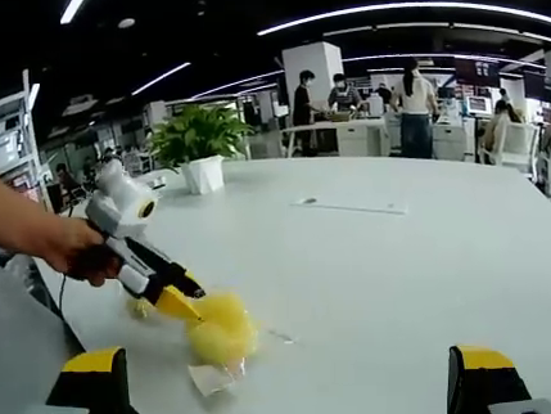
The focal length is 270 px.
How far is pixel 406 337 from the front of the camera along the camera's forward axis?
0.244 meters

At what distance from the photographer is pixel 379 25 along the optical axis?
3.871 m

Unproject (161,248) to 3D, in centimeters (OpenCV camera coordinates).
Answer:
(-26.5, 9.1, 58.1)

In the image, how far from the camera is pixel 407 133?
248.3 cm

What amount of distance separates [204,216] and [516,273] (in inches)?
29.17

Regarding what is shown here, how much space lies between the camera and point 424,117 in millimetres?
2331

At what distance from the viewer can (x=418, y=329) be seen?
25.0 centimetres

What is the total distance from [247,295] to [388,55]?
20.762ft

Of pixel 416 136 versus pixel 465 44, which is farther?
pixel 465 44

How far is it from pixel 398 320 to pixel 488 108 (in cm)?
328.8

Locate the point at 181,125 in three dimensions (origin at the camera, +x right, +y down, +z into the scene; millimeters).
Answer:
(-323, -286, 868)

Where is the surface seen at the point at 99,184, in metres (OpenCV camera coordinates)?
(-0.192, -0.029, 0.251)

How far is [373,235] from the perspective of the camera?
492mm

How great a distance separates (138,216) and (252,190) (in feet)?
2.150

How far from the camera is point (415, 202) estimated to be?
0.625 metres

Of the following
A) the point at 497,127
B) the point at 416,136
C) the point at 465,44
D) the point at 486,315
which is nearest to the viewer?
the point at 486,315

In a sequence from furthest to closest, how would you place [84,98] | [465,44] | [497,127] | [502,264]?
1. [84,98]
2. [465,44]
3. [497,127]
4. [502,264]

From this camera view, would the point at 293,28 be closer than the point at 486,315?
No

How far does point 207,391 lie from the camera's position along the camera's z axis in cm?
21.7

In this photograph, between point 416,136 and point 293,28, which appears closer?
point 416,136

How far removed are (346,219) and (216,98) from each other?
5.904 meters

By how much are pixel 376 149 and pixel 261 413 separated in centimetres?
345.2

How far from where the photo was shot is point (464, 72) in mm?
2233
